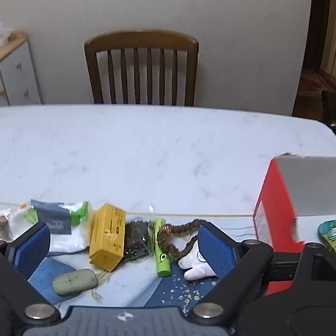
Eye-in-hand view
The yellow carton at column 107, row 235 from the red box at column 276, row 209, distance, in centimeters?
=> roughly 19.9 cm
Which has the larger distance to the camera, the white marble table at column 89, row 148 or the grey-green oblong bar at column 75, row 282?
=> The white marble table is further away.
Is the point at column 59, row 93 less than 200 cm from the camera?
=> Yes
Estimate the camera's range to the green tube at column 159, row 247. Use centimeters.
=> I'd say 33.7 cm.
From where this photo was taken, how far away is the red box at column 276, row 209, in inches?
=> Around 12.2 in.
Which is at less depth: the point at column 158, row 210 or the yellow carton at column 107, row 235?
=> The yellow carton at column 107, row 235 is closer.
